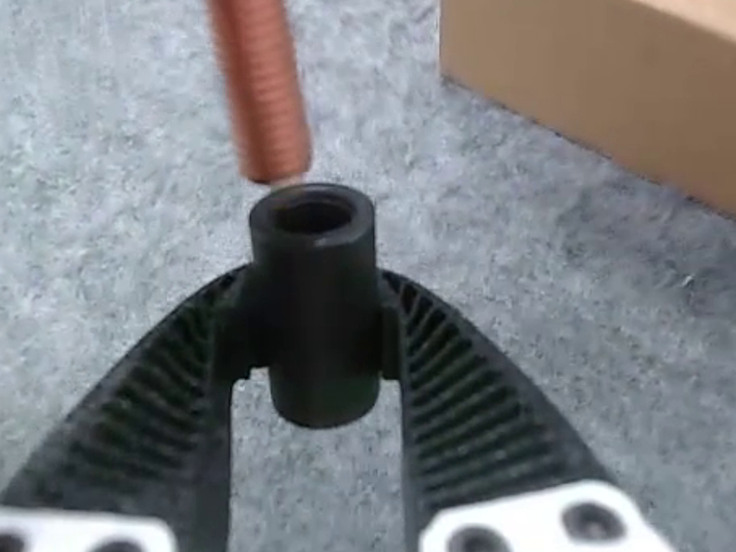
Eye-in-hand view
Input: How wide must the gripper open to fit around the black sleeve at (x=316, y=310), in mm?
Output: ~24 mm
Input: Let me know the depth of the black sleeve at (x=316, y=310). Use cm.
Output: ~11.4 cm
